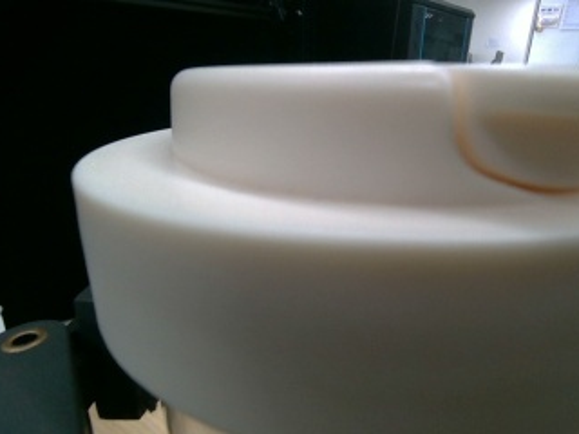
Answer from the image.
depth from camera for point [397, 53]
Answer:
1332 mm
Identify the one closer to the camera: point [417, 35] or point [199, 44].
Answer:
point [199, 44]
From the viewpoint of this shot, is point [154, 44] under 430 mm away?
Answer:
no
the depth at point [368, 46]?
Answer:
1355 mm
In three-dimensional space, how far apart are point [154, 44] and point [131, 94]?
Answer:
155 mm
How far is point [210, 24] from where the picture was taken?
Answer:
1178 mm
Tell me how far into the scene point [131, 94] sits, measured from the camera.
Answer:
1050 mm
In the actual world, point [397, 53] is how far from point [199, 44]?
Answer:
656 mm
